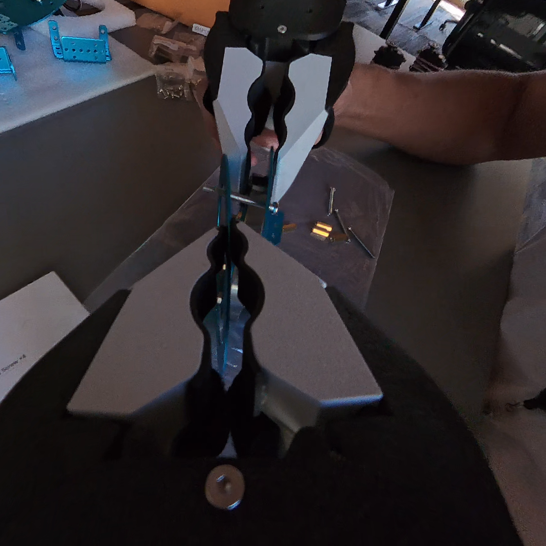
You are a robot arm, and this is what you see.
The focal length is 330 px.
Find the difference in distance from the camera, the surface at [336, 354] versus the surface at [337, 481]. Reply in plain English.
Depth-wise, the surface at [336, 354] exceeds the surface at [337, 481] by 1.0in.
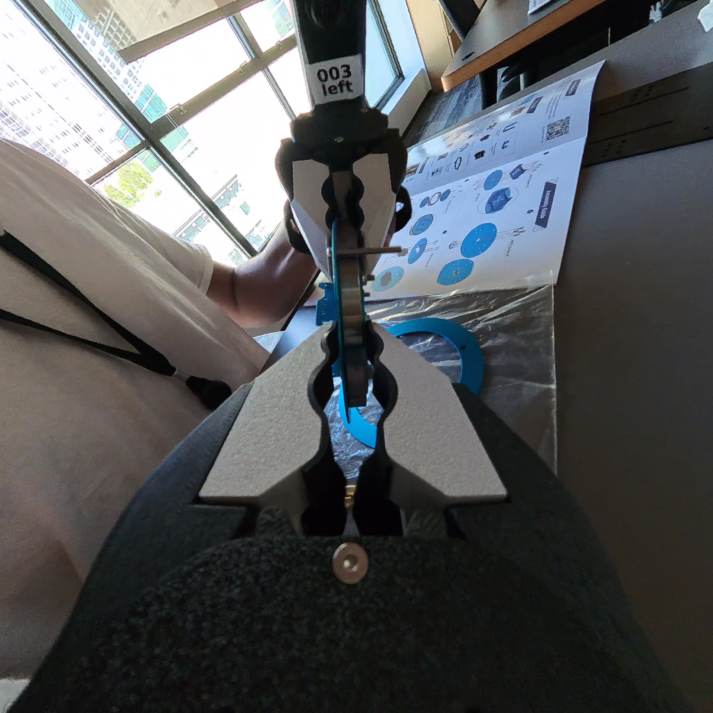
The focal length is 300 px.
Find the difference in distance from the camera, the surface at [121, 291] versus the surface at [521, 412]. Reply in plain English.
Depth-wise, the surface at [121, 291] exceeds the surface at [521, 412] by 4.5in.
